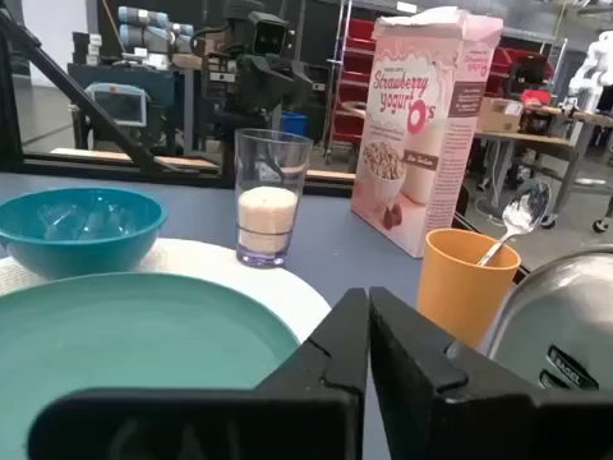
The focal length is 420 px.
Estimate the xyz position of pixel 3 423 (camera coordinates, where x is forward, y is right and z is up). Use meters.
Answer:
(0.239, -0.172, -0.110)

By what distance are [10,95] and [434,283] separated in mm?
671

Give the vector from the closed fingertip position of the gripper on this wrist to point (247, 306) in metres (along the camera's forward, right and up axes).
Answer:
(0.229, -0.063, -0.043)

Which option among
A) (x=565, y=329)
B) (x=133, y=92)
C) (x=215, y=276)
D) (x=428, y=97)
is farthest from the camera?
(x=133, y=92)

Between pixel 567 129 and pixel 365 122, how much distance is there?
3475 millimetres

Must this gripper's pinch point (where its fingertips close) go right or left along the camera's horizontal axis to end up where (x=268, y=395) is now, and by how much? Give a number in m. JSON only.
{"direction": "left", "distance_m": 0.019}

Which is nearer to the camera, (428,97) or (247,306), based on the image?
(247,306)

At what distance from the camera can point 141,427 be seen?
36 millimetres

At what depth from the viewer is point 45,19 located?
13.662 feet

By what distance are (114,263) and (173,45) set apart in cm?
275.8

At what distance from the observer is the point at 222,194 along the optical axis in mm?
698

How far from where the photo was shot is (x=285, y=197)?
44.3 cm

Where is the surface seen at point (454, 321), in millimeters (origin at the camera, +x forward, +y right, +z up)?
(330, 121, -74)

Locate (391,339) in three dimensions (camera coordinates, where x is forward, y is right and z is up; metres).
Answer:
(0.079, 0.017, -0.021)

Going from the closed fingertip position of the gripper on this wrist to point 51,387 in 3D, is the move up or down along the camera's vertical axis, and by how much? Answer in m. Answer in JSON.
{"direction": "down", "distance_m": 0.081}

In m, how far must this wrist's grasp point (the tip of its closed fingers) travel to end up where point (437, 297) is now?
0.250

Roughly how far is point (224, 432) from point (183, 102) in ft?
9.730

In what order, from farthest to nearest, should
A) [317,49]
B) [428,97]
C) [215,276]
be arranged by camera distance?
[317,49] > [428,97] > [215,276]

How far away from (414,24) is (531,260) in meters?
2.645

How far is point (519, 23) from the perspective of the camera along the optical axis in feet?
15.256

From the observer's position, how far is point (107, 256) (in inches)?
14.16

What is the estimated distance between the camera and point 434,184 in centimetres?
51.6

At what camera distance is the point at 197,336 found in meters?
0.330

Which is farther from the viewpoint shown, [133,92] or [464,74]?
[133,92]

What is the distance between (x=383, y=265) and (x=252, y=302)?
231mm

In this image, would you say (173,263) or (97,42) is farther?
(97,42)

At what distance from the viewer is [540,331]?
0.149 m
